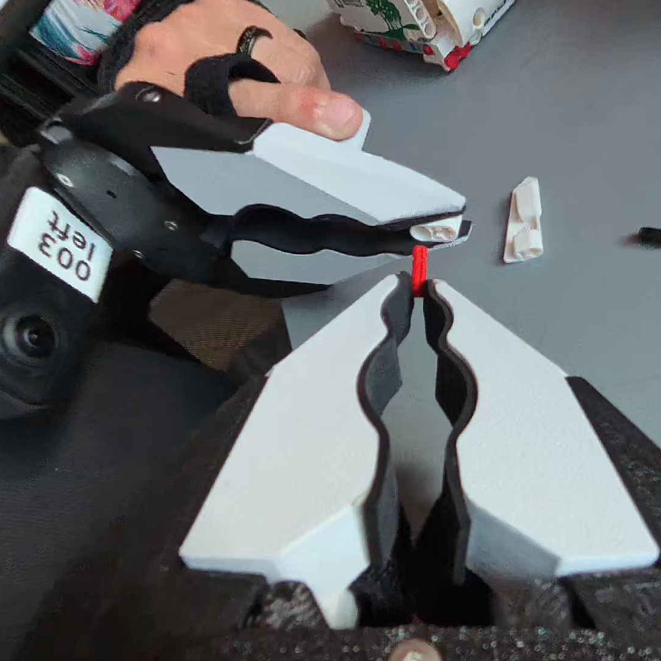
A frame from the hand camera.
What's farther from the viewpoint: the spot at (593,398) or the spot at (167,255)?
The spot at (167,255)

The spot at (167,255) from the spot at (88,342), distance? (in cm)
Around 7 centimetres

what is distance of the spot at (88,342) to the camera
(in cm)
Around 27 centimetres

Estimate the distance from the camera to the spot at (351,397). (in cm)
Around 9 centimetres

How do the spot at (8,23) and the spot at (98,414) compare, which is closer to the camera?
The spot at (98,414)

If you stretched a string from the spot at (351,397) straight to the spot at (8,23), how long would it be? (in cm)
Around 60 centimetres

